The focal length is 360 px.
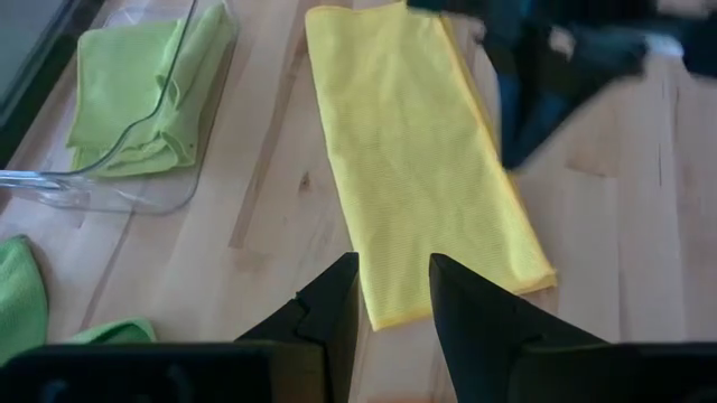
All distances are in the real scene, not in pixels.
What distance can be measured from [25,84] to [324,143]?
30.1cm

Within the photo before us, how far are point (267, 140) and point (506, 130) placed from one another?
206 millimetres

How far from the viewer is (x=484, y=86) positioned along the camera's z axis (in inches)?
13.33

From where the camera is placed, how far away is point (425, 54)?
1.158ft

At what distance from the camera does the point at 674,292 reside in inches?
10.59

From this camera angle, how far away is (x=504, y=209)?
0.968ft

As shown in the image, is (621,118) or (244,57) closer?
(621,118)

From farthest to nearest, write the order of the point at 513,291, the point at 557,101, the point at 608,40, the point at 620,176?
the point at 620,176
the point at 513,291
the point at 557,101
the point at 608,40

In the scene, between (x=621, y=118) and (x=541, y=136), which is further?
(x=621, y=118)

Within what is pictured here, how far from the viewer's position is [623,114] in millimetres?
320

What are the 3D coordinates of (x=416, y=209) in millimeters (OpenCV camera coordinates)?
(45, 4, 299)

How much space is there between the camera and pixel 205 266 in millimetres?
291

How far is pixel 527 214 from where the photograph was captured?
11.58 inches

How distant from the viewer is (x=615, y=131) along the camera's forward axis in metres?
0.315

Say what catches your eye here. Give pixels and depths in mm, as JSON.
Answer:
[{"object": "yellow towel", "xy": [426, 168], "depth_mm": 312}]

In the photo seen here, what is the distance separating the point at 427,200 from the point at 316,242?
0.097 meters

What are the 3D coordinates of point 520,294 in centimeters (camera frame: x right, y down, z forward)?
(12.1, 6.9, 27.5)

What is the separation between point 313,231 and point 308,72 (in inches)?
6.31
